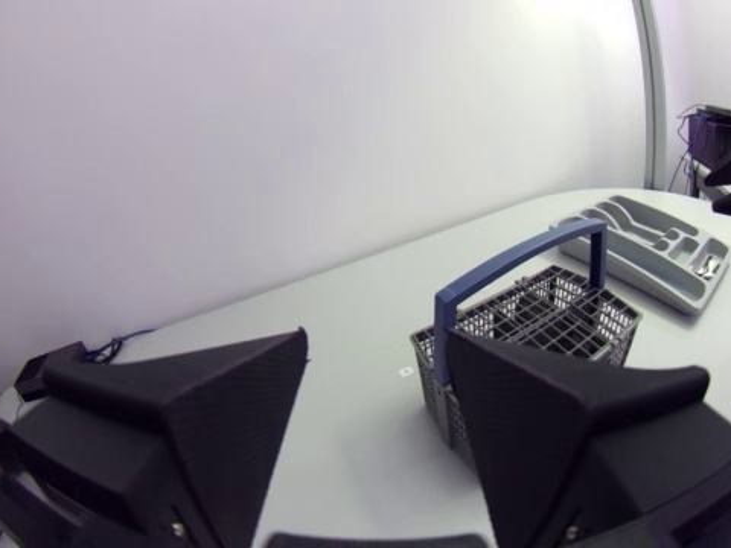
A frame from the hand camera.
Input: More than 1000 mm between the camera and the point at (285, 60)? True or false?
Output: false
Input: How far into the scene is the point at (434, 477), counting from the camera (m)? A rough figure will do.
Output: 0.32
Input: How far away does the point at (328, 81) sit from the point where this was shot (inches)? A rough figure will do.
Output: 25
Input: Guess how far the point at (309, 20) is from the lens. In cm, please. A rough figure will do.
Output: 55
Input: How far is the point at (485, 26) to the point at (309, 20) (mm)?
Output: 442
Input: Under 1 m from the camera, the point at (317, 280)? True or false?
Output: true
